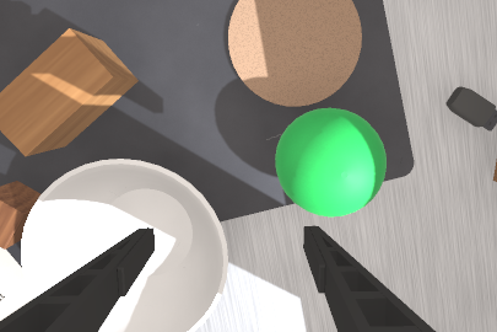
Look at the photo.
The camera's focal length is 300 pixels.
the block at pixel (59, 94) L/R of the gripper - Left.
the block at pixel (3, 213) fingertip range - 16.9 cm.
Euclidean distance to the bowl at pixel (108, 217) from fingertips - 13.8 cm.
sideways alignment to the plug at pixel (474, 108) - 16.5 cm to the right.
the ball at pixel (330, 161) left-right offset from the jaws - 5.0 cm to the right.
the plug at pixel (474, 108) ahead of fingertips along the gripper's pointing direction - 8.9 cm.
Vertical direction from the gripper axis to the coaster at pixel (295, 37) in wrist view - Up.
pixel (382, 150) offset from fingertips - 8.2 cm to the right, 2.9 cm up and 4.5 cm forward.
